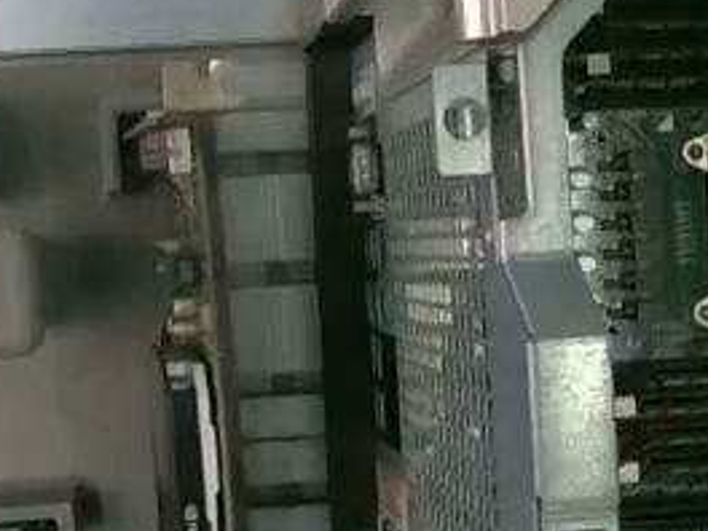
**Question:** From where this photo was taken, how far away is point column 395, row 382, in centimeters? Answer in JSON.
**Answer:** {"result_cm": 33.8}

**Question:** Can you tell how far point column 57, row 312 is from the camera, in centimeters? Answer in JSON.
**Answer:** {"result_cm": 35.8}

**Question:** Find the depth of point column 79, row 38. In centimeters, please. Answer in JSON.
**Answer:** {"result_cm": 36.6}

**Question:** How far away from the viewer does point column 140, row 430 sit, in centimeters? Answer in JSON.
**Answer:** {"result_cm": 36.3}

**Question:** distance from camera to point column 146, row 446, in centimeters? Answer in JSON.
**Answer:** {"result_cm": 36.4}

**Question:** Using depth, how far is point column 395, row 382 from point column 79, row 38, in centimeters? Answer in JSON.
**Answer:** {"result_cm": 16.3}

